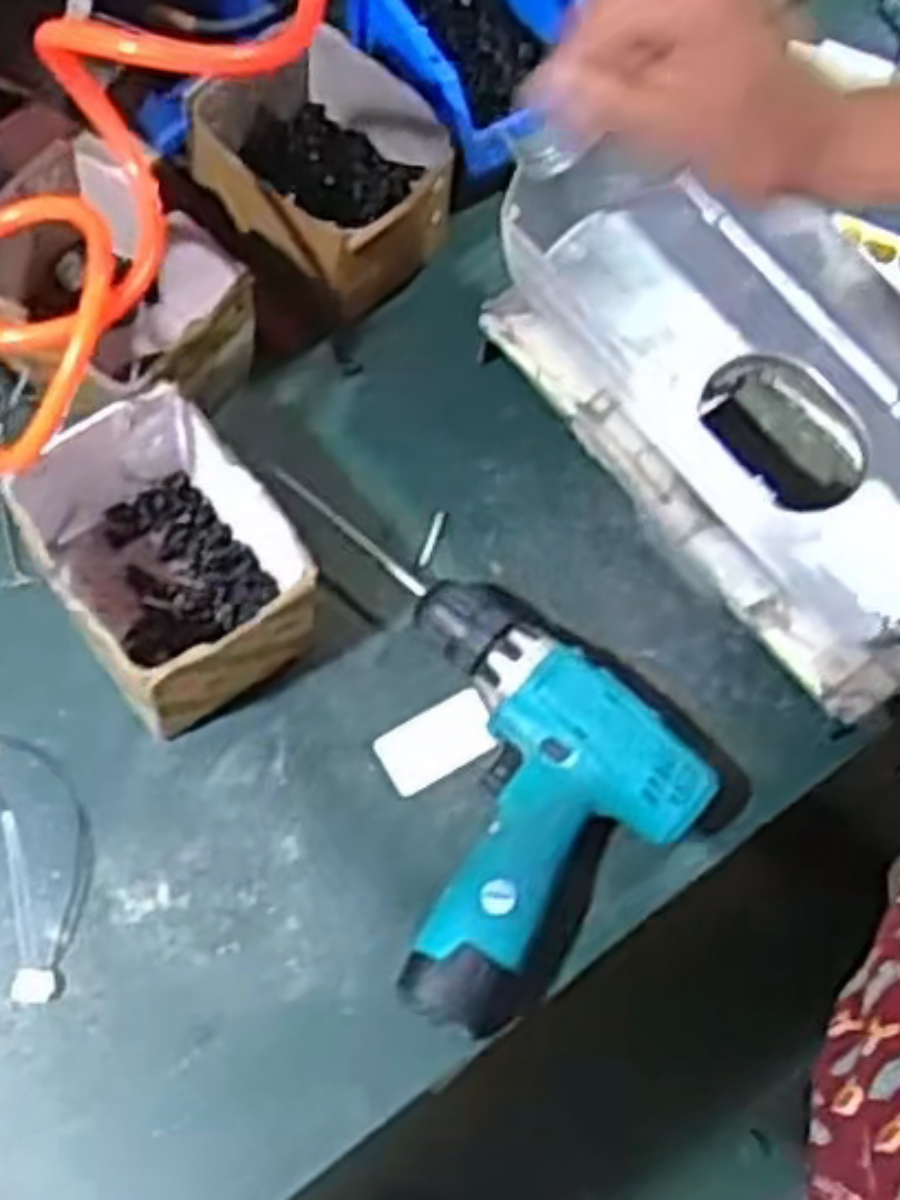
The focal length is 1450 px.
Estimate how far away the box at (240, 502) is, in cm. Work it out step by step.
Endpoints: (80, 421), (256, 687)
Physical size: about 17.0 cm
Size in pixels = sqrt((256 - 80)^2 + (687 - 421)^2) = 319 px
Distance from the camera = focal length * physical size / size in pixels = 1450 * 17.0 / 319 = 77.3 cm
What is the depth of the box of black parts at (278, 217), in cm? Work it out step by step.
Endpoints: (196, 87), (416, 275)
Physical size: about 17.4 cm
Size in pixels = sqrt((416 - 196)^2 + (275 - 87)^2) = 289 px
Distance from the camera = focal length * physical size / size in pixels = 1450 * 17.4 / 289 = 87.3 cm
